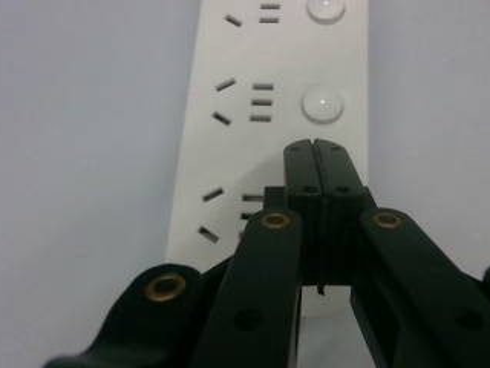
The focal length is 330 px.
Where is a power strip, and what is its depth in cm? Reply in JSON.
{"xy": [279, 91], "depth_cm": 12.7}
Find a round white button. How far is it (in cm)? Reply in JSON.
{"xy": [322, 100], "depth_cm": 12.4}
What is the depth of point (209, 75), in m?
0.131
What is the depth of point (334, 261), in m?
0.085
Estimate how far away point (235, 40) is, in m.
0.134
